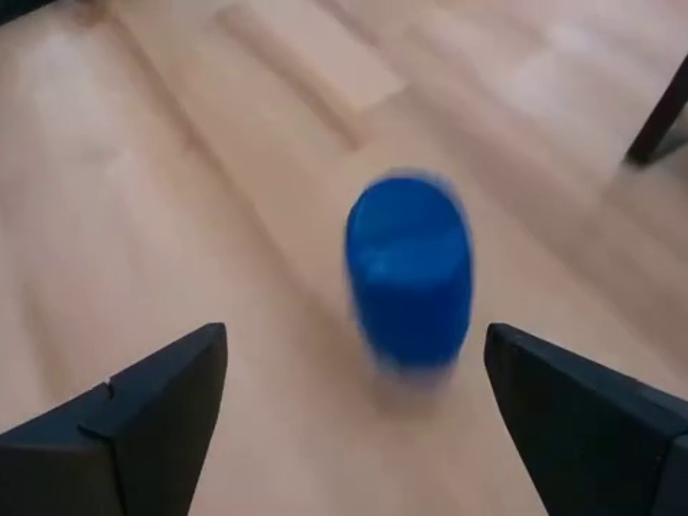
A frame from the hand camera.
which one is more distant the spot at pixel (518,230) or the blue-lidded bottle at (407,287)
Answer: The spot at pixel (518,230)
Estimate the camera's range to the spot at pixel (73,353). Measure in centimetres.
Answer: 23.5 centimetres
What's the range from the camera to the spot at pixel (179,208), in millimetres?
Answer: 278 millimetres
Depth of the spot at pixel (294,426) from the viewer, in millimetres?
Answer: 207 millimetres
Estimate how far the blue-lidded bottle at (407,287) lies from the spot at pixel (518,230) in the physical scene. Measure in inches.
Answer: 5.2 inches
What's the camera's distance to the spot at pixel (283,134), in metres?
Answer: 0.301 metres
